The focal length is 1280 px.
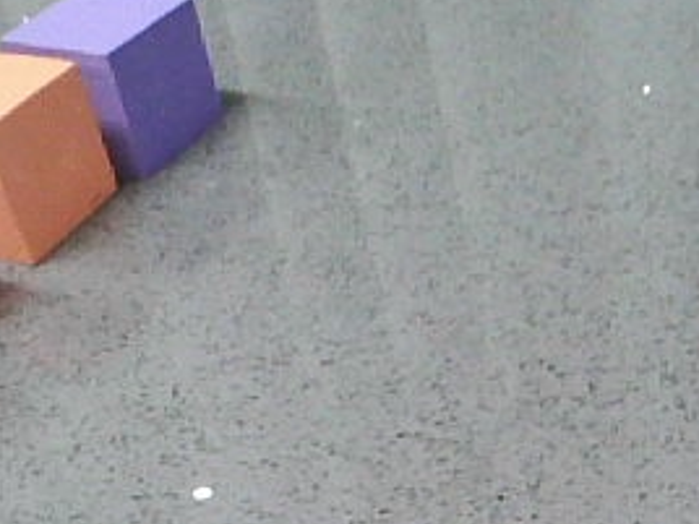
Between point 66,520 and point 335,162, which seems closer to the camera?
point 66,520

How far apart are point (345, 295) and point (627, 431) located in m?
0.133

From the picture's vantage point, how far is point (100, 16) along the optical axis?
0.587 m

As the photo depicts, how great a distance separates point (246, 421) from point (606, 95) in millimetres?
246

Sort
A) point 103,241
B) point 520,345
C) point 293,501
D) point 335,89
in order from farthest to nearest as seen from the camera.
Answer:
point 335,89, point 103,241, point 520,345, point 293,501

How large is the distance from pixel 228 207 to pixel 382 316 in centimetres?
11.4

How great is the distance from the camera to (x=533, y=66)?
61.7 centimetres

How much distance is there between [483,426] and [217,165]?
0.225 meters

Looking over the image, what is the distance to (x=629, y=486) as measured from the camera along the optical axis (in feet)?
1.230

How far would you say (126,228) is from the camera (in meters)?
0.555

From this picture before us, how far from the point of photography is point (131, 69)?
0.566 meters

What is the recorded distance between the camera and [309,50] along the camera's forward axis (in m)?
0.671

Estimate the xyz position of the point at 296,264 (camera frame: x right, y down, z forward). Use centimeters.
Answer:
(-2.1, 0.1, 51.0)

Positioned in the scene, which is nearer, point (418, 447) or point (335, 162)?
point (418, 447)

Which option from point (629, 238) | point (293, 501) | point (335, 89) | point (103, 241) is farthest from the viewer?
point (335, 89)

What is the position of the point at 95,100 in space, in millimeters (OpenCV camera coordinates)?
(-107, -68, 570)

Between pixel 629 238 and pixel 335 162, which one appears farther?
pixel 335 162

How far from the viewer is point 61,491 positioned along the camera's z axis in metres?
0.422

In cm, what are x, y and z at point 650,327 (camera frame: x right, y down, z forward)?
(10.4, 2.2, 43.7)

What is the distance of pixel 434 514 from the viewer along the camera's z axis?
38.0 cm

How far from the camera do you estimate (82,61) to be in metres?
0.563

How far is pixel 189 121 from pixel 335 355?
19.0 cm

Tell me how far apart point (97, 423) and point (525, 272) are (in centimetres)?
16.2
